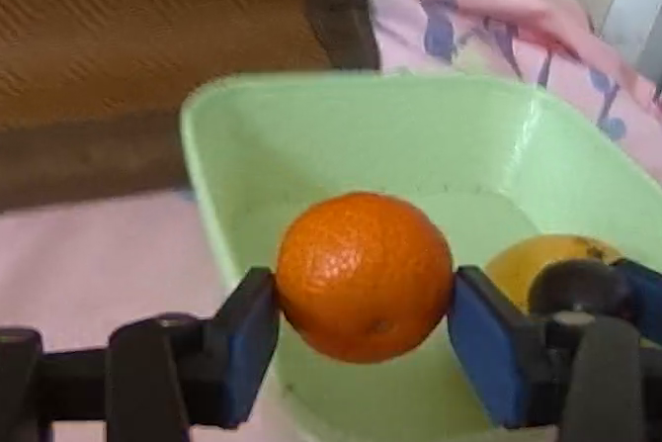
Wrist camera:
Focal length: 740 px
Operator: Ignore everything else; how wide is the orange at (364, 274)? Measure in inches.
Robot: Approximately 1.4 inches
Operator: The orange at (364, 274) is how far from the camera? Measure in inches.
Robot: Approximately 5.4 inches
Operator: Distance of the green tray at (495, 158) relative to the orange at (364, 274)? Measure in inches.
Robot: Approximately 8.3 inches
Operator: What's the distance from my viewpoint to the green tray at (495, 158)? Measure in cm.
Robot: Approximately 33.9 centimetres
